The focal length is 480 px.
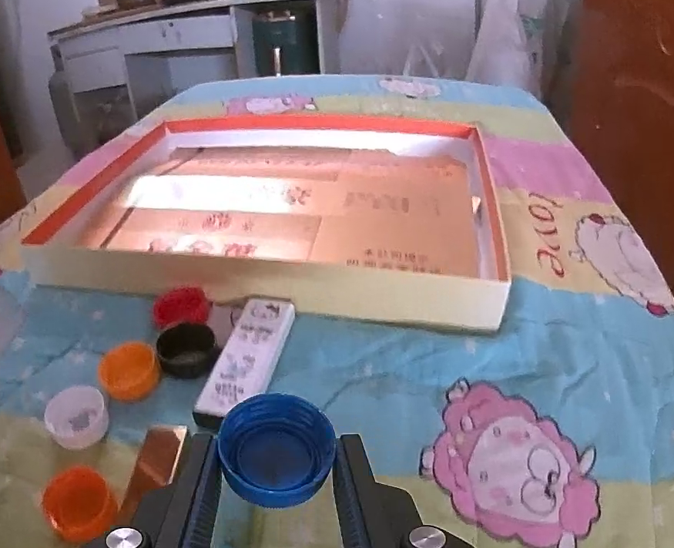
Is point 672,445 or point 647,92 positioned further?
point 647,92

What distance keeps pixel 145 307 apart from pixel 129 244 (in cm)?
7.2

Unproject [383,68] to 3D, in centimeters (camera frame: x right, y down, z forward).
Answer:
(22.9, -92.9, 200.7)

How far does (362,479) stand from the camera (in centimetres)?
9.2

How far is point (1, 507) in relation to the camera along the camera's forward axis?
150 mm

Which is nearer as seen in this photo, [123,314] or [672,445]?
[672,445]

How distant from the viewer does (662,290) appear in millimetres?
265

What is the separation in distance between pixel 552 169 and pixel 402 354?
0.288 meters

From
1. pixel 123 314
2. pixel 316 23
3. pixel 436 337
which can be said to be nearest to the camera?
pixel 436 337

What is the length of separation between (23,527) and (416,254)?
0.254 m

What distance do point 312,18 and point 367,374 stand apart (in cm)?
175.6

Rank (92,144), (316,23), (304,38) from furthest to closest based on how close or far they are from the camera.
(92,144)
(304,38)
(316,23)

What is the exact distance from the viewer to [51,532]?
0.145 metres

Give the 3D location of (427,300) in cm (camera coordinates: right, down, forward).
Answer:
(4.4, 1.2, 22.9)

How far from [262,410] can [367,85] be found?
1.962 feet

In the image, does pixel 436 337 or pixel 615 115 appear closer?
pixel 436 337

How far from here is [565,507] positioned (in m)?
0.157

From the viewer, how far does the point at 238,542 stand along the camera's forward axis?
5.58 inches

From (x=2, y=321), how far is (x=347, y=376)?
15.1 centimetres

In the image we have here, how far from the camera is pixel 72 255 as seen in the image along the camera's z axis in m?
0.257

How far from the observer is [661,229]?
2.099 ft

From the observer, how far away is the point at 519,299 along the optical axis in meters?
0.254

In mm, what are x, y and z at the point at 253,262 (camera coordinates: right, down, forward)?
(-42, -6, 235)
